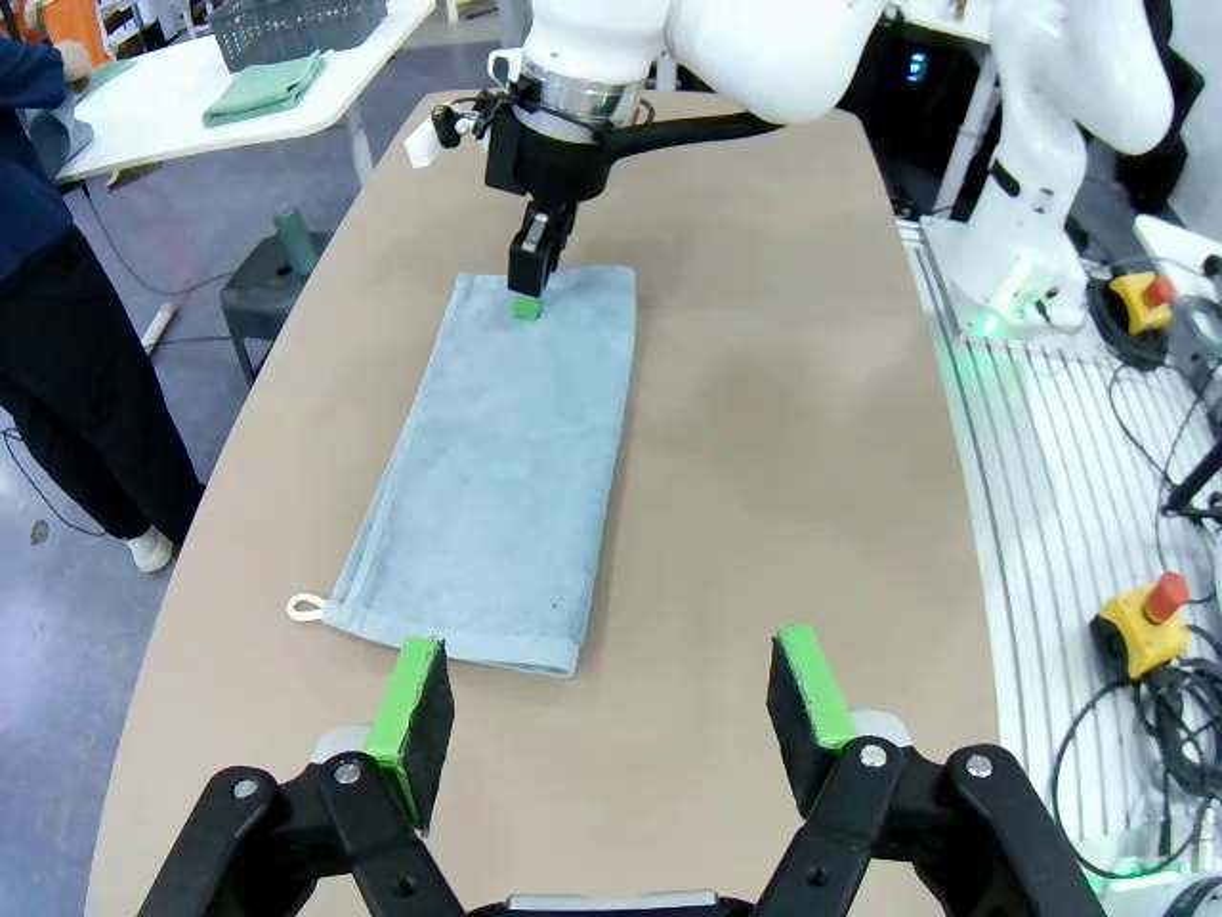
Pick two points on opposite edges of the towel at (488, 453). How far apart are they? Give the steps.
Actual span: about 16.7 cm
Edge pixels: (400, 436), (612, 477)
Apparent span = sqrt((612 - 400)^2 + (477 - 436)^2) = 216 px
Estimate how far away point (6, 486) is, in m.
1.556
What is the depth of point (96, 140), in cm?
92.2
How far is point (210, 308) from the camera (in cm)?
191.8
